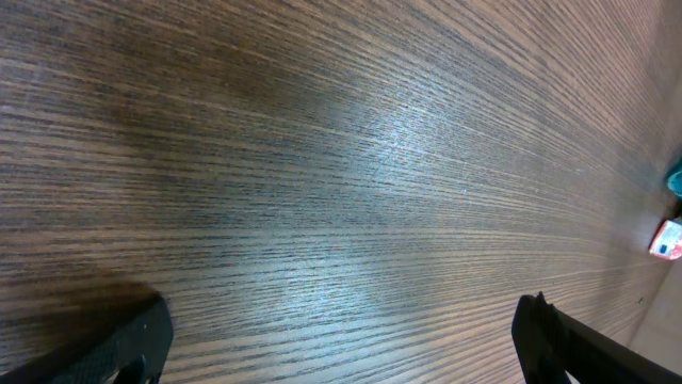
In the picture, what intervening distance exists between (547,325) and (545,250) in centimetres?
20.5

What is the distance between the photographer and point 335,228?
125 millimetres

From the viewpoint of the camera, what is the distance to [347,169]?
4.69 inches

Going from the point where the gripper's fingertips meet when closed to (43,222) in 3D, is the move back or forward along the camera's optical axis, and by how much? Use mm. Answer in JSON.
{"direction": "back", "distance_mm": 21}

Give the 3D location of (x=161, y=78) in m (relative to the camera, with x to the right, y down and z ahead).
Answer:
(-0.041, -0.026, 0.078)

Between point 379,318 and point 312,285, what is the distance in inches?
1.94

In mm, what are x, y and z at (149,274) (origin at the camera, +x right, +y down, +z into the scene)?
(-51, 22, 92)

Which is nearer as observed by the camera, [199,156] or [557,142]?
[199,156]

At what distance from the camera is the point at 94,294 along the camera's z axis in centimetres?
8.6

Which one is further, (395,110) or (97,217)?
(395,110)

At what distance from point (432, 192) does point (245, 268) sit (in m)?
0.085

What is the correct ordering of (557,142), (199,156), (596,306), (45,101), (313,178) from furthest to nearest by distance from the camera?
1. (596,306)
2. (557,142)
3. (313,178)
4. (199,156)
5. (45,101)

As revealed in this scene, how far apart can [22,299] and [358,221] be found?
9.6cm

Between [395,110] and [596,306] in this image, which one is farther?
[596,306]

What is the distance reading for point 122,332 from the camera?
0.248ft

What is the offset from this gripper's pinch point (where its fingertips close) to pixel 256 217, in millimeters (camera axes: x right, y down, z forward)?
(-25, -26, 10)

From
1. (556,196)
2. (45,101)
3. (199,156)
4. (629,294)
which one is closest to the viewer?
(45,101)

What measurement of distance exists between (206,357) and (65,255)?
0.055 meters

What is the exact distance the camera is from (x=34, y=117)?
68mm

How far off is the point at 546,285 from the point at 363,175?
243mm

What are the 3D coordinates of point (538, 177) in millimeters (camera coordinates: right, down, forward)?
(119, -9, 208)

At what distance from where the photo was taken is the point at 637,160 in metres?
0.317

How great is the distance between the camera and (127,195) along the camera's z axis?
82mm

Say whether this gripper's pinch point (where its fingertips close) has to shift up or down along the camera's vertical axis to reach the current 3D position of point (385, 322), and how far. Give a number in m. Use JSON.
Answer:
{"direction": "down", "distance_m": 0.028}

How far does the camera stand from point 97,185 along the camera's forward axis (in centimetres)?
7.8

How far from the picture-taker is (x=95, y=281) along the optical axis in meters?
0.085

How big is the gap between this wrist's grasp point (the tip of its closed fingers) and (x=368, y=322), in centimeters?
6.7
